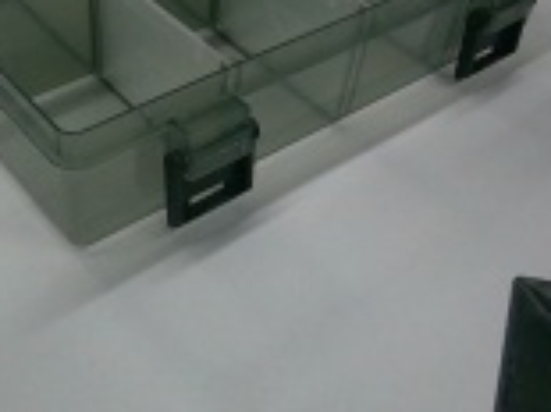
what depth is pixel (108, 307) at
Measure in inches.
Around 7.6 inches.

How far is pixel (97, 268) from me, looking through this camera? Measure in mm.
Around 202 millimeters.

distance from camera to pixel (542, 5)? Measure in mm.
Around 324 millimeters.

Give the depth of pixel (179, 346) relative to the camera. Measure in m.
Around 0.188 meters.

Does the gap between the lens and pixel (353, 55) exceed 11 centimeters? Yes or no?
Yes.

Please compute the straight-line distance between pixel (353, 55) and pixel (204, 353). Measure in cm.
Around 9.6 centimeters.

